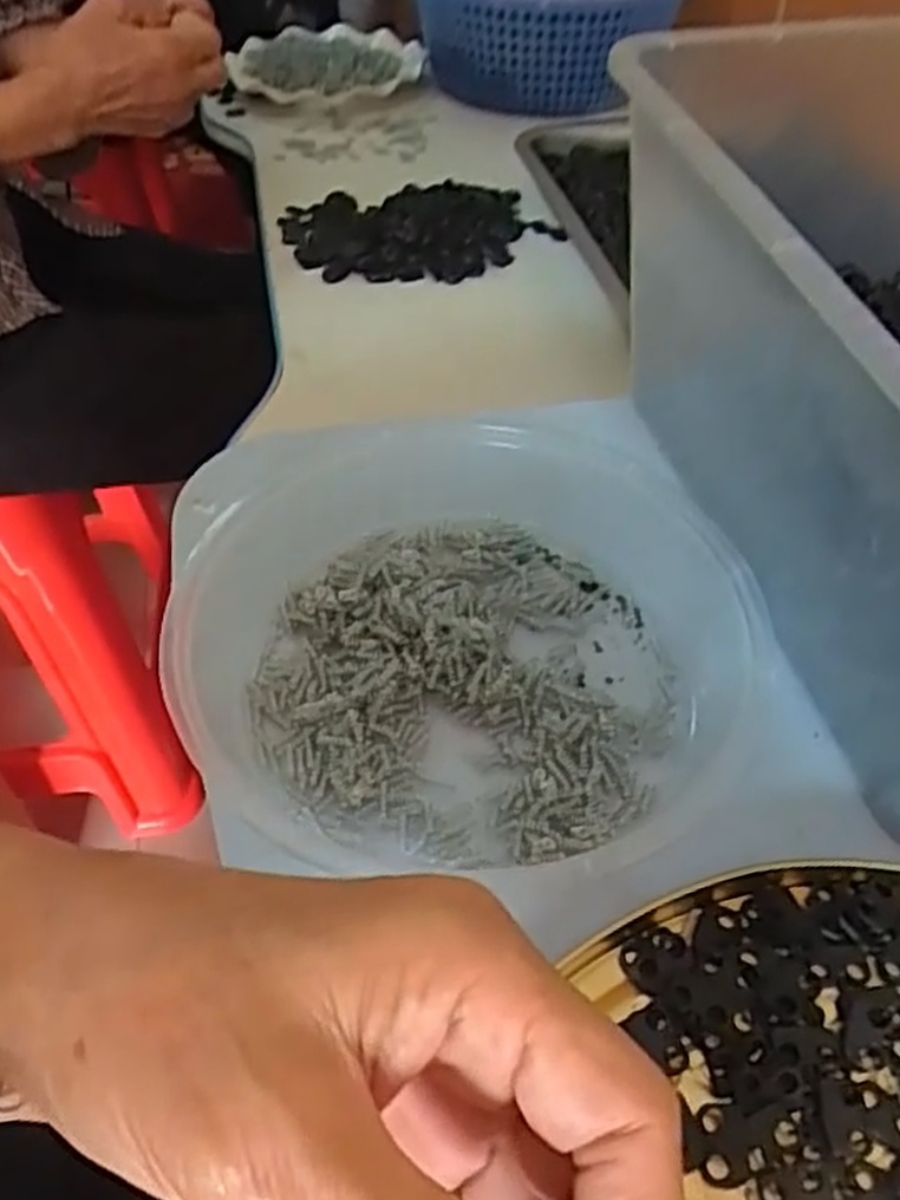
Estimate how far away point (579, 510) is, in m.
0.30
